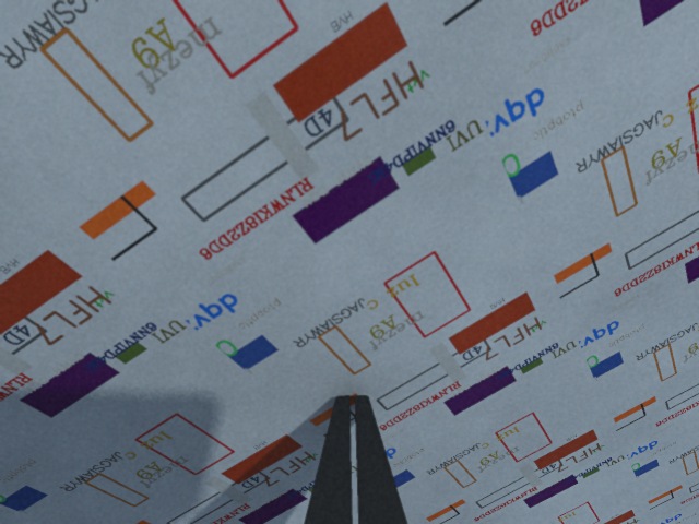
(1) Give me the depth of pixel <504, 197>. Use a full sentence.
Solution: Along the camera's viewing axis, pixel <504, 197> is 80 millimeters out.
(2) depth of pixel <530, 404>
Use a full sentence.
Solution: From the viewpoint of this photo, pixel <530, 404> is 114 millimeters away.
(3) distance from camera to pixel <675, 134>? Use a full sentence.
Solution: In this image, the depth of pixel <675, 134> is roughly 80 millimeters.
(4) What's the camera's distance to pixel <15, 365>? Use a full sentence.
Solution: Pixel <15, 365> is at a depth of 78 millimeters.
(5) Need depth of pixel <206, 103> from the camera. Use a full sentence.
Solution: Pixel <206, 103> appears at a camera distance of 62 millimeters.
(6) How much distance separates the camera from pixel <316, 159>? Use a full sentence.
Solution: The range from the camera to pixel <316, 159> is 69 millimeters.
